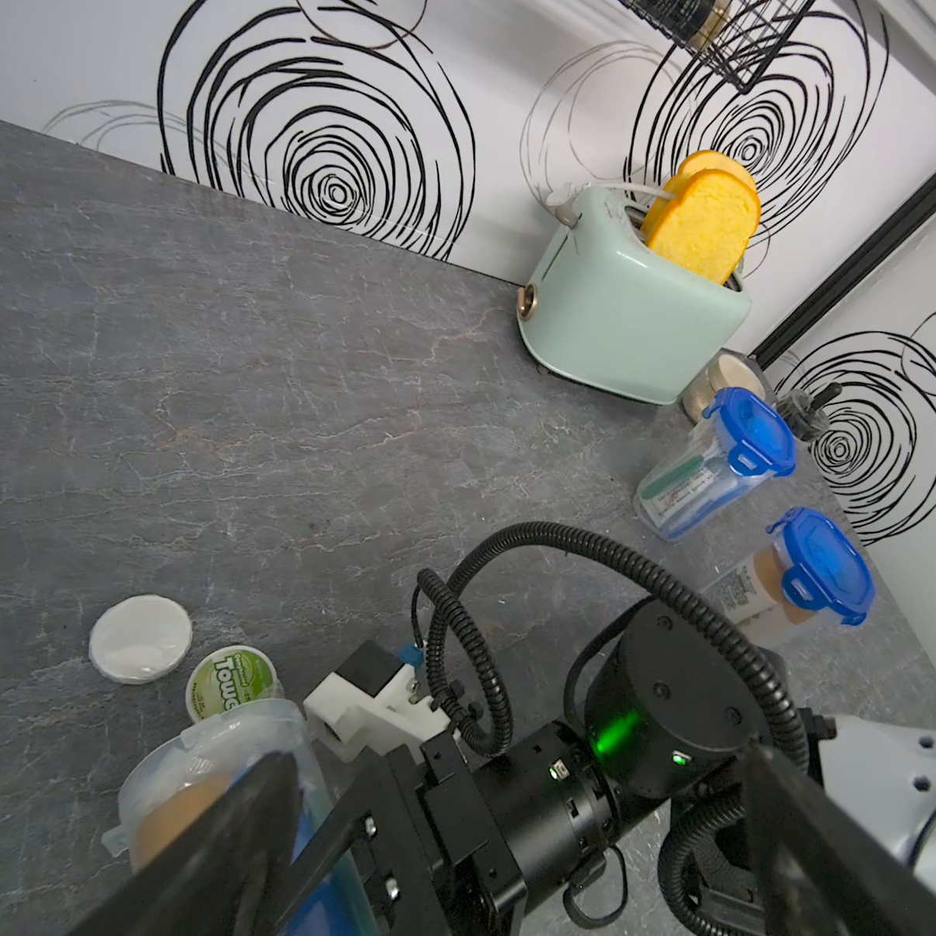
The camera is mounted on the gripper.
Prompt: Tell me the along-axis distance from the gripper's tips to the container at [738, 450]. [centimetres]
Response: 34.9 cm.

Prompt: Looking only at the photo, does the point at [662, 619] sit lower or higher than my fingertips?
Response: The point at [662, 619] is higher in the photo.

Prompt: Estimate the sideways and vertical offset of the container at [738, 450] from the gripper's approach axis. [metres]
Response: Shift 0.191 m to the right and 0.099 m down.

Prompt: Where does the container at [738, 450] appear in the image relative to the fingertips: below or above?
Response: The container at [738, 450] appears above the fingertips in the image.

